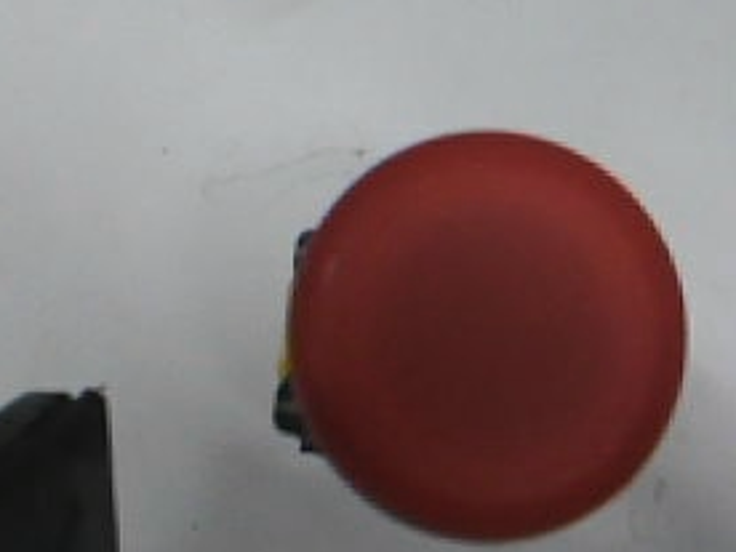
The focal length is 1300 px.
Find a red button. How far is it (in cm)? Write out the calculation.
Location: (486, 318)
Edge pixels: (488, 134), (488, 537)
Span in pixels = 537 - 134 = 403 px
Physical span ≈ 3.9 cm
Distance from the camera = focal length × physical span / span in pixels = 1300 × 3.9 / 403 = 12.6 cm
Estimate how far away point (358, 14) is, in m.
0.206
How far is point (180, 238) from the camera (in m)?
0.196
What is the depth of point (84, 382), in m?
0.190
